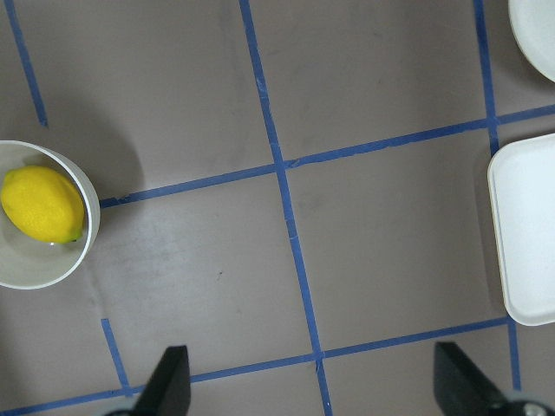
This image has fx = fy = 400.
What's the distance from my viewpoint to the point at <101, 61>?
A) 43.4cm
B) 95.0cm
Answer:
A) 43.4cm
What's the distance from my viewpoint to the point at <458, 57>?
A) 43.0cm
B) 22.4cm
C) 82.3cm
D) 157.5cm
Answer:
A) 43.0cm
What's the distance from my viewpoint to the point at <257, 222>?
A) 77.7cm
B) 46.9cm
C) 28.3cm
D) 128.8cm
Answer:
B) 46.9cm
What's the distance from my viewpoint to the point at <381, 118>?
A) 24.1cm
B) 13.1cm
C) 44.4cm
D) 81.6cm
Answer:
C) 44.4cm
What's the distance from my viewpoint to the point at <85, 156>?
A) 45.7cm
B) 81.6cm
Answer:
A) 45.7cm
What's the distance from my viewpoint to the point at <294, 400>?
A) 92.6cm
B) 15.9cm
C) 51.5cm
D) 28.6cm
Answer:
C) 51.5cm
